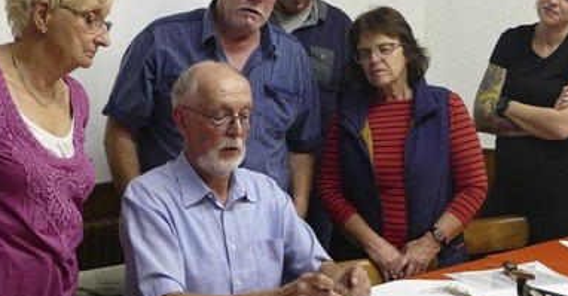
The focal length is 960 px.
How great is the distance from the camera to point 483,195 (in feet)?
10.0

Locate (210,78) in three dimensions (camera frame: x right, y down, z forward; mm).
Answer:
(-174, -165, 2270)

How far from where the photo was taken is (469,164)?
305 cm

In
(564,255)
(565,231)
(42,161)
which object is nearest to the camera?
(42,161)

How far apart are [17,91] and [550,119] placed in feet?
6.32

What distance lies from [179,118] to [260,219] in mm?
319

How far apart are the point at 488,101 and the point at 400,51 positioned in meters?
0.74

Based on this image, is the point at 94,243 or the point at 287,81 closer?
the point at 287,81

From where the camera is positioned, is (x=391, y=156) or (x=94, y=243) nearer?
(x=391, y=156)

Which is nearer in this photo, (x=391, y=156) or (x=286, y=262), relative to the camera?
(x=286, y=262)

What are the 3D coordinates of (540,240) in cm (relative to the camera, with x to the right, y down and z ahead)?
(92, 33, 345)

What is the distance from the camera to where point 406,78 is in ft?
10.00

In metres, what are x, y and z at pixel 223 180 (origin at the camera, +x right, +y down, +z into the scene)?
(-0.15, 0.08, 2.31)

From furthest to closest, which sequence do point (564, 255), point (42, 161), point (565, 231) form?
point (565, 231) > point (564, 255) > point (42, 161)

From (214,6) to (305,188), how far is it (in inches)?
26.1

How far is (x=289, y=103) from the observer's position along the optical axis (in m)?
3.04

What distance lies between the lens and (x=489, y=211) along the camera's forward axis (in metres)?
3.65

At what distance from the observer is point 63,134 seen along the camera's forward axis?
7.37 ft

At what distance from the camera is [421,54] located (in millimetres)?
3031

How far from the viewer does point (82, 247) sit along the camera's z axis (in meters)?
3.61

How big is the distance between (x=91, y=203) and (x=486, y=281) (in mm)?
1814

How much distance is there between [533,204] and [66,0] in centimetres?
198

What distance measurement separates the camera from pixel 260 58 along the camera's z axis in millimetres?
2980
